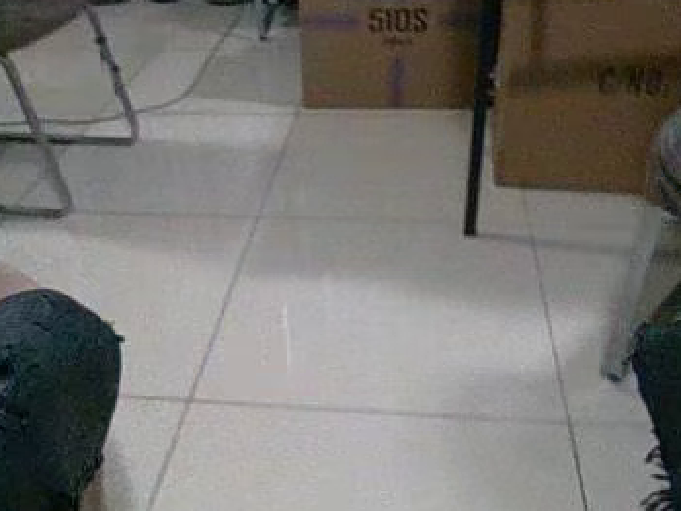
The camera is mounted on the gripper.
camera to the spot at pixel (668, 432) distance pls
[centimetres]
9.8
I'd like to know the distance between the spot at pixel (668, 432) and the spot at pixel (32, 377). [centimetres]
7.4
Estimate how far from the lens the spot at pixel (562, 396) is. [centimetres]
114.3
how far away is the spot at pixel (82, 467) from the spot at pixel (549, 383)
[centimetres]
114.3
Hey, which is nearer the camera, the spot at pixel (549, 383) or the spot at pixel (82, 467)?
spot at pixel (82, 467)
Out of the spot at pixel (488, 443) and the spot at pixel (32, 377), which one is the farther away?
spot at pixel (488, 443)
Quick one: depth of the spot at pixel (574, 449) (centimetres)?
105.7
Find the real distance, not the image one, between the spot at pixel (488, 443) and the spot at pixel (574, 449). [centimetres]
11.1
